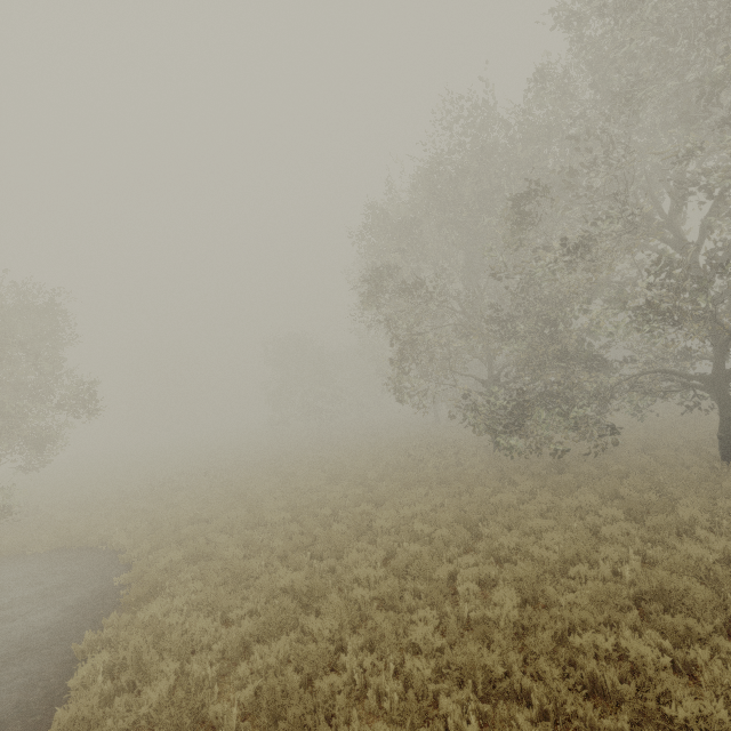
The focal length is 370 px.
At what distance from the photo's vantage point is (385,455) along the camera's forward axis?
2223cm

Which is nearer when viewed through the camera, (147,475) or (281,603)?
(281,603)

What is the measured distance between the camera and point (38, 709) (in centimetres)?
598

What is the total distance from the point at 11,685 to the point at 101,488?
18.5 metres

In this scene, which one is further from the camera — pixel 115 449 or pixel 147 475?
pixel 115 449

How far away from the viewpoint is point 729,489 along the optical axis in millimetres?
10570

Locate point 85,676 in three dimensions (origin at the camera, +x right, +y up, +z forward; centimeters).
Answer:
(-453, -503, 591)

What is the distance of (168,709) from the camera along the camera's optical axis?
5285mm

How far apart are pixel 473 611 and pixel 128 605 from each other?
7668mm

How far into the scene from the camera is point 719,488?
11188 millimetres

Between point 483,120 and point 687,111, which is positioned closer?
point 687,111

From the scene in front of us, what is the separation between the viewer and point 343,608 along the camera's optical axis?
670cm

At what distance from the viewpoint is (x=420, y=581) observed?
26.2 ft

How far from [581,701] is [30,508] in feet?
81.4

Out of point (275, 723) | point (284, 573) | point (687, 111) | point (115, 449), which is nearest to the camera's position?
point (275, 723)

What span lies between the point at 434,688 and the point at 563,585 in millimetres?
3715

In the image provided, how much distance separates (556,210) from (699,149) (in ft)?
12.8

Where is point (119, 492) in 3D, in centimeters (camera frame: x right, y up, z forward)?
(-1385, -716, 2056)

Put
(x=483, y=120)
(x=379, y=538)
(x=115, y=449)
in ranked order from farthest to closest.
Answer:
1. (x=115, y=449)
2. (x=483, y=120)
3. (x=379, y=538)

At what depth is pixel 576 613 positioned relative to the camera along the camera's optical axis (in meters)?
5.87
